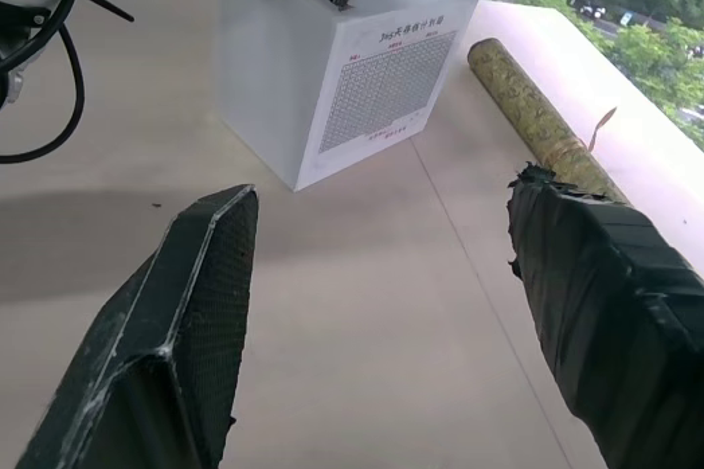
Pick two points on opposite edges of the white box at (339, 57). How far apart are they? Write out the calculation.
Physical size ~ 19.7 cm
Endpoints: (218, 82), (463, 33)
Apparent size = sqrt((463 - 218)**2 + (82 - 33)**2) = 250 px
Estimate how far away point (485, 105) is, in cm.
56.4
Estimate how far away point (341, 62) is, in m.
0.34
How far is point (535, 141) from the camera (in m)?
0.51
